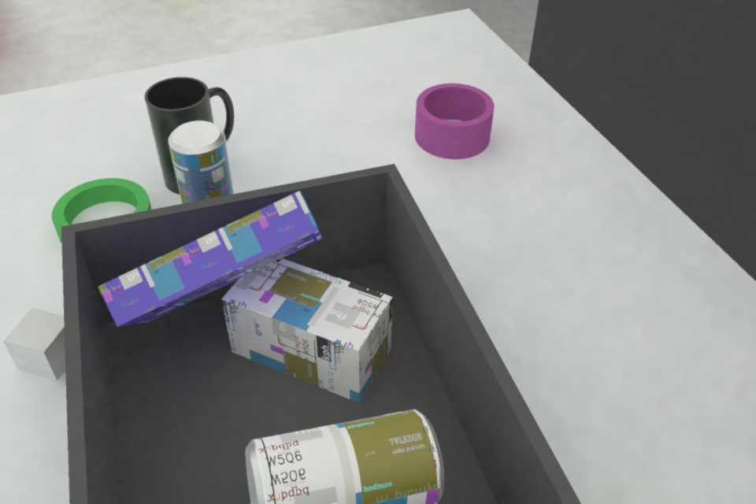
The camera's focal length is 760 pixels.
distance the roll of tape at [452, 133] and the box at [211, 261]
=> 39.9 centimetres or so.
Could you tell me the width of the roll of tape at [452, 133]?
=> Around 9.1 centimetres, I'd say.
Estimate the real-world distance between the can at [350, 463] and the block at [38, 344].
=> 33.0 centimetres or so.
